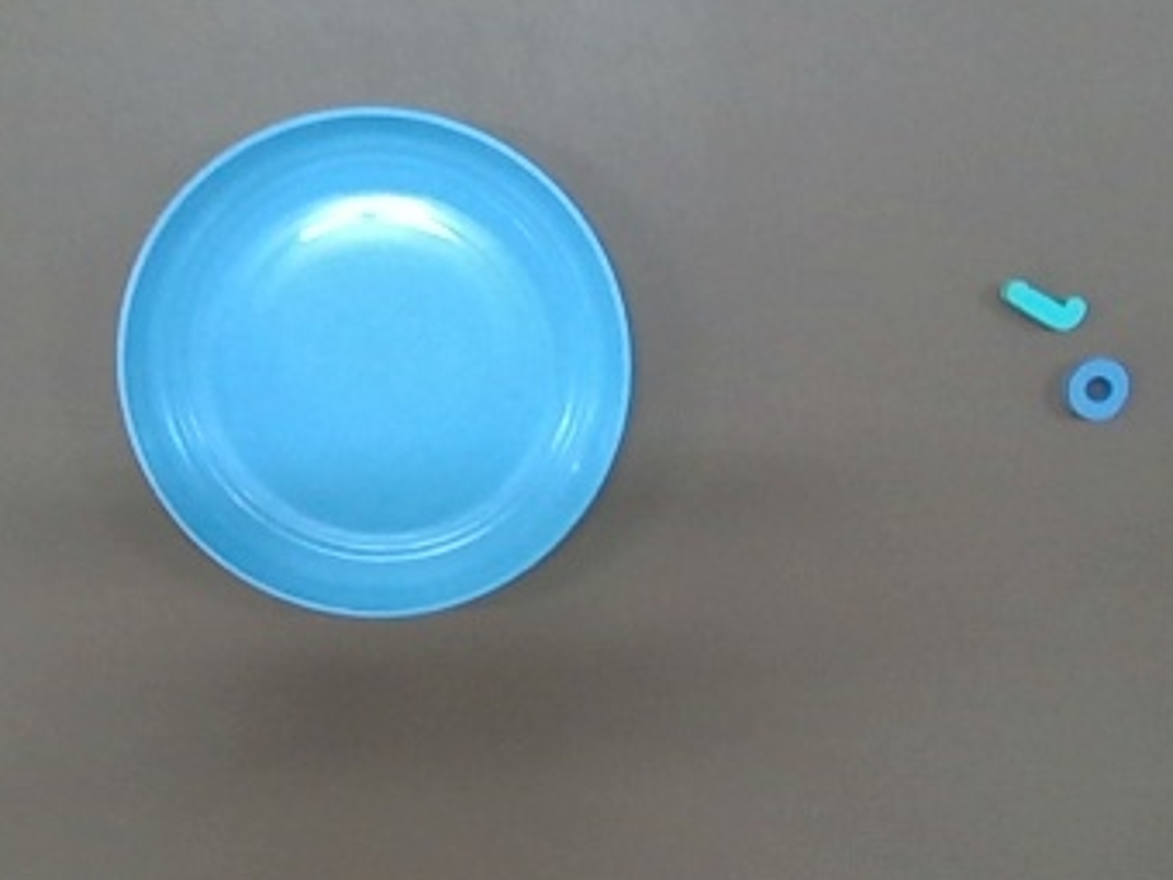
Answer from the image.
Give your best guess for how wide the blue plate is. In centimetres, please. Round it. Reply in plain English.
My estimate is 20 centimeters.
